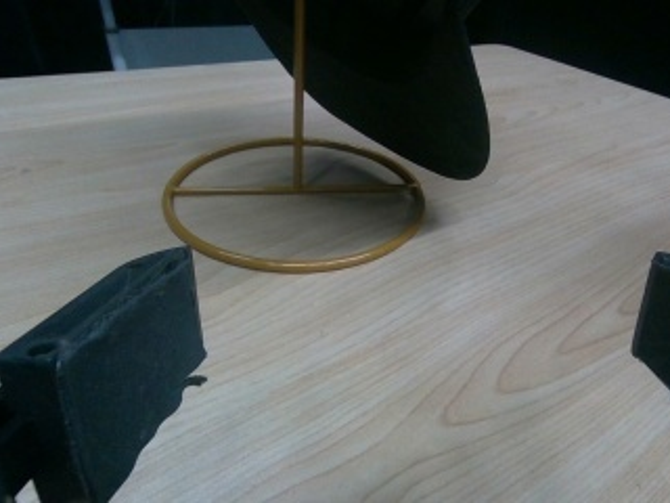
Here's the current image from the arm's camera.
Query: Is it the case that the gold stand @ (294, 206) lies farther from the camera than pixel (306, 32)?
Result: Yes.
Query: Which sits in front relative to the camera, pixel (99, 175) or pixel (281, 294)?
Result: pixel (281, 294)
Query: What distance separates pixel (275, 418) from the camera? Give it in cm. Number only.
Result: 16.4
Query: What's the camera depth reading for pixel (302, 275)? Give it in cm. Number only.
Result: 22.9
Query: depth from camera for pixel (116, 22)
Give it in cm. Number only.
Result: 152.7
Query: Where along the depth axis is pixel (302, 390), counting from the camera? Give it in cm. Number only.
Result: 17.3
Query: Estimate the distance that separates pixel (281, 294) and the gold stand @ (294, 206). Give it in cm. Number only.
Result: 7.9
